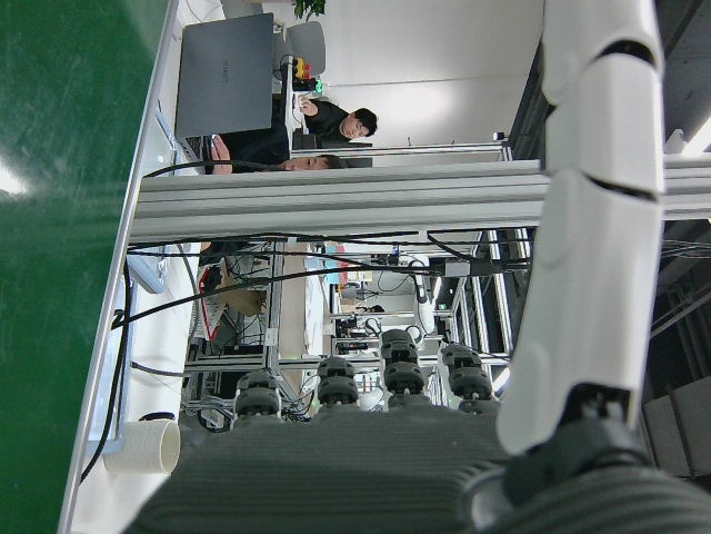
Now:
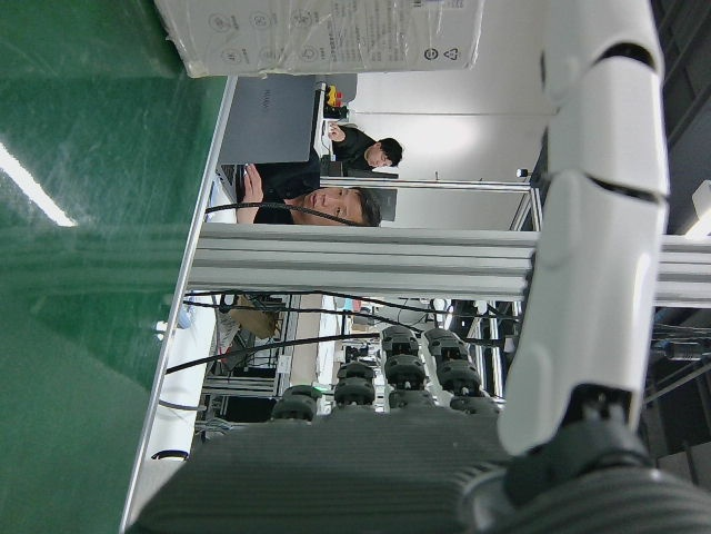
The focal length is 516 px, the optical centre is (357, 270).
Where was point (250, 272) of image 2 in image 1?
[204, 219]
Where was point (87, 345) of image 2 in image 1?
[31, 252]
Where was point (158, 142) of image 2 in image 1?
[88, 83]
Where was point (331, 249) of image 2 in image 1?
[279, 193]
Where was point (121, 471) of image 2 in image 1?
[77, 370]
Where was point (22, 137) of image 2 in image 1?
out of view
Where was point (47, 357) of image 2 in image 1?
out of view
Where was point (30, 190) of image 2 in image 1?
out of view
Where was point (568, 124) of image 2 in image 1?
on the gripper
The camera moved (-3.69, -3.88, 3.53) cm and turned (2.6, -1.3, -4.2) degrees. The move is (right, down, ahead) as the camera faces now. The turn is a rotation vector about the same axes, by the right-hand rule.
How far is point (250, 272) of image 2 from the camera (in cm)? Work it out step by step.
Match in image 1: (204, 219)
Lens distortion: small
Without the rotation = (204, 219) rotated by (-2.6, 1.3, 4.2) degrees = (220, 232)
Disparity in y = 232 − 272 = -40 px
Pixels from centre = 232 − 270 = -38 px
Depth = (focal length × move down − pixels from centre × move ahead) ÷ disparity = (516 × (-3.88) − (-38) × 3.53) ÷ (-40) = (-2002.08 − (-134.14)) ÷ (-40) = -1867.94 ÷ (-40) = 46.7 cm
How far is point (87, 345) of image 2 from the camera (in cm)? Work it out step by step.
Match in image 1: (31, 252)
Lens distortion: small
Without the rotation = (31, 252) rotated by (-2.6, 1.3, 4.2) degrees = (49, 252)
Disparity in y = 252 − 345 = -93 px
Pixels from centre = 252 − 270 = -18 px
Depth = (focal length × move down − pixels from centre × move ahead) ÷ disparity = (516 × (-3.88) − (-18) × 3.53) ÷ (-93) = (-2002.08 − (-63.54)) ÷ (-93) = -1938.54 ÷ (-93) = 20.8 cm
